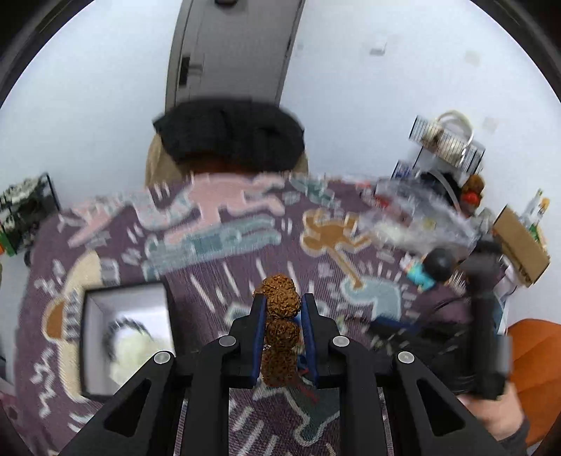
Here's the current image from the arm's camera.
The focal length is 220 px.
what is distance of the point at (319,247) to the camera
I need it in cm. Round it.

36

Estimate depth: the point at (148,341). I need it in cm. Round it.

17

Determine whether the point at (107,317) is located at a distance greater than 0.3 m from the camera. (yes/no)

No.

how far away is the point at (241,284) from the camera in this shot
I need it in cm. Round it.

28

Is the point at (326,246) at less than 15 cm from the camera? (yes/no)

No.

